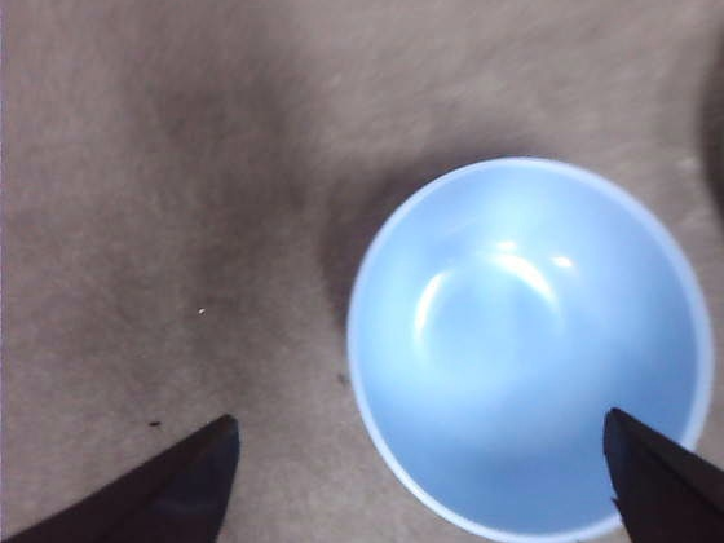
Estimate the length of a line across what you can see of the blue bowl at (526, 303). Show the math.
Physical size ≈ 14.0 cm
Opposite edges: (401, 480), (651, 213)
Apparent size = √((651 − 401)² + (480 − 213)²) = 366 px
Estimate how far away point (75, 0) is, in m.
0.249
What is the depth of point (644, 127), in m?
0.298
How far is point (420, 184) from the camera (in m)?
0.269
